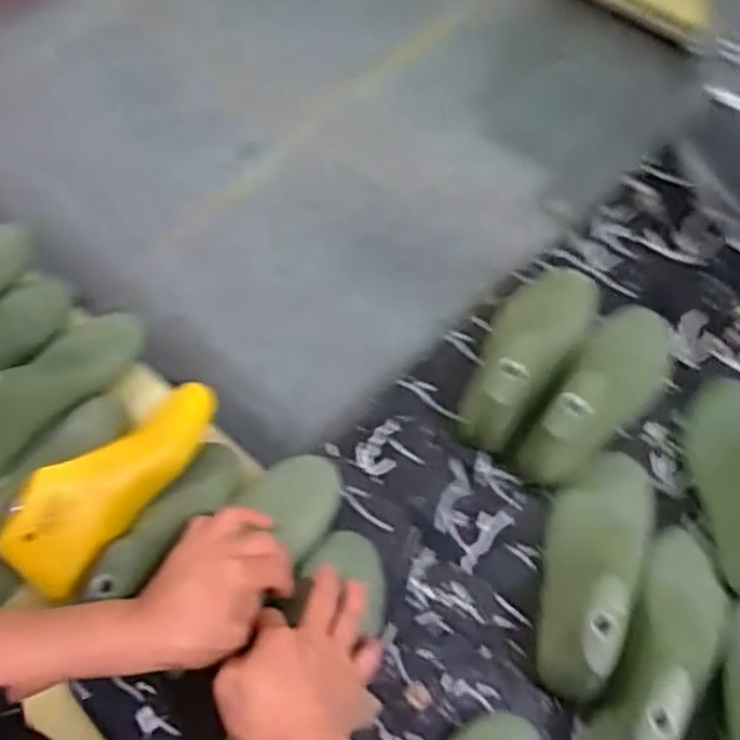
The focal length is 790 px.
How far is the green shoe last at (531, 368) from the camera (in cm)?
70.1
